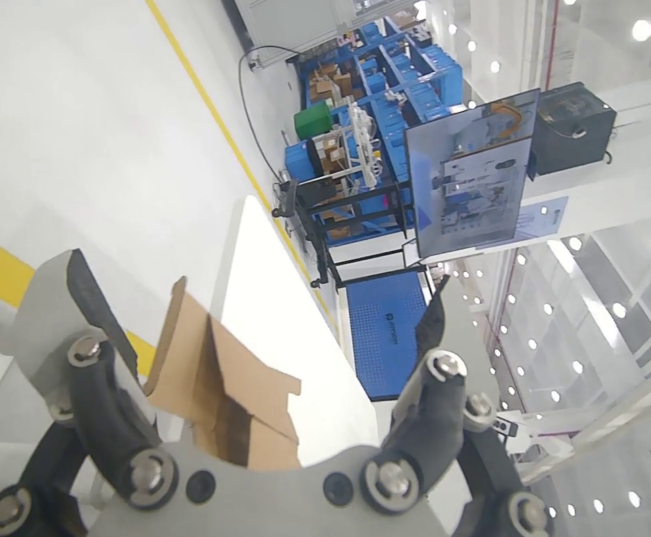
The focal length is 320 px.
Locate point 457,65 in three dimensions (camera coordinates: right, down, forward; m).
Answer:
(1.716, -2.626, 4.329)

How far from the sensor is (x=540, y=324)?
6402mm

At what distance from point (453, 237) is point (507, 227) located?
16.71 inches

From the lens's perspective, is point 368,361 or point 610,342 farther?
point 610,342

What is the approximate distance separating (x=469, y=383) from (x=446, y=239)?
3.129 metres

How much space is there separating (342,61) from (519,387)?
22.289 feet

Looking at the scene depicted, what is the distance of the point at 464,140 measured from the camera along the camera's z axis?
2.315 meters

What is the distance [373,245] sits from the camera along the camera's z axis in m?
3.922

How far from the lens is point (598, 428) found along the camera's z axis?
16.255 ft

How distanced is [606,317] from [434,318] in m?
6.246

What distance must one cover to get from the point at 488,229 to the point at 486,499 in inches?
125.79

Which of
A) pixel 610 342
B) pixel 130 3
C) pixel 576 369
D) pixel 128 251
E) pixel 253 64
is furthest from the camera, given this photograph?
pixel 576 369

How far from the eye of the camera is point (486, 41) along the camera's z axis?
5.960 meters

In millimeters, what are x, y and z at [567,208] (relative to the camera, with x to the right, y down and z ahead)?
(2502, -621, 3651)

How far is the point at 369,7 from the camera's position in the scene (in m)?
2.903

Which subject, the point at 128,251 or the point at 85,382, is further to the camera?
the point at 128,251

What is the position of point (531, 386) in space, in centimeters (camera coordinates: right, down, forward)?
(385.4, 222.4, 662.1)

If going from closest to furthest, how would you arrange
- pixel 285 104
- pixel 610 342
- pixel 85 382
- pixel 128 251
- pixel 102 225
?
pixel 85 382 < pixel 102 225 < pixel 128 251 < pixel 285 104 < pixel 610 342

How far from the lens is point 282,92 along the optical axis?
3.906m

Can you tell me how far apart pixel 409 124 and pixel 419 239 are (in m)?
1.592

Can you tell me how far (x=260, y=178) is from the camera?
7.802 ft

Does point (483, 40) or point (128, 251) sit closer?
point (128, 251)

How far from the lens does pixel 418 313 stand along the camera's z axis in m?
4.035
